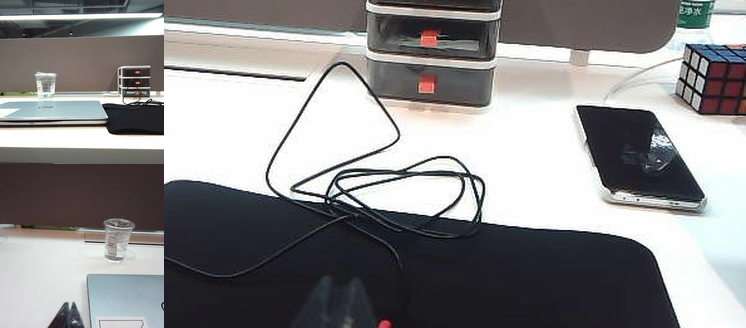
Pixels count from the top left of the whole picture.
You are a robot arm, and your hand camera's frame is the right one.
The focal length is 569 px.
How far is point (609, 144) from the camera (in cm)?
50.0
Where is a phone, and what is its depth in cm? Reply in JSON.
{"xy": [640, 156], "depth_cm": 48.3}
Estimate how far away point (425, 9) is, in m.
0.540
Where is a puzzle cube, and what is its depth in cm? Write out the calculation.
Location: (717, 79)
Edges: (717, 46), (717, 114)
Apparent size = 114 − 46 = 68 px
Actual size ≈ 7.0 cm
Distance = focal length × actual size ÷ apparent size = 569 × 7.0 ÷ 68 = 58.6 cm
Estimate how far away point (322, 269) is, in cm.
35.4
